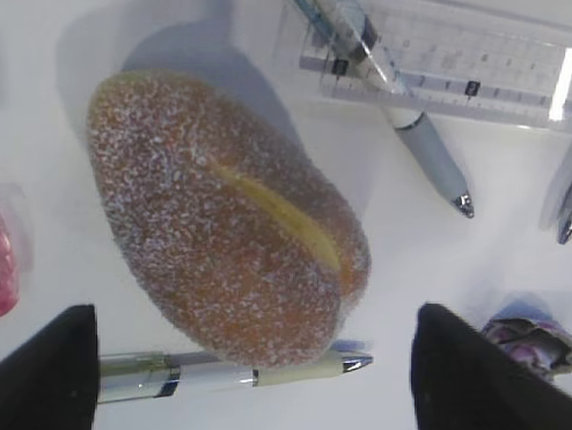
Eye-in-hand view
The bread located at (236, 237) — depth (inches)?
5.6 in
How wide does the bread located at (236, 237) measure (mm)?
55 mm
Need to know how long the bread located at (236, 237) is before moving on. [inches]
3.6 in
